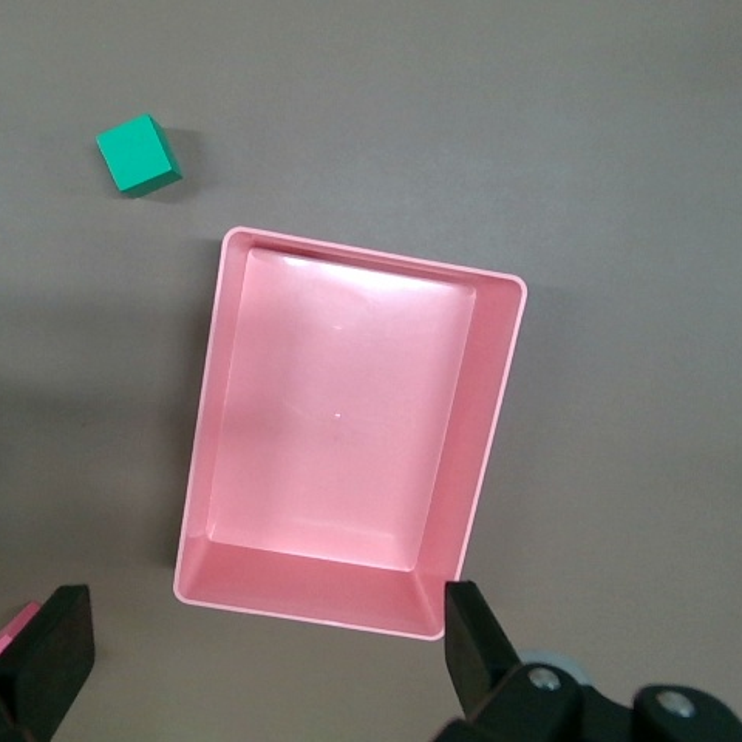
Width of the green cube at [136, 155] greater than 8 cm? No
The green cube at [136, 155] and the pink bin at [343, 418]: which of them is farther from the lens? The pink bin
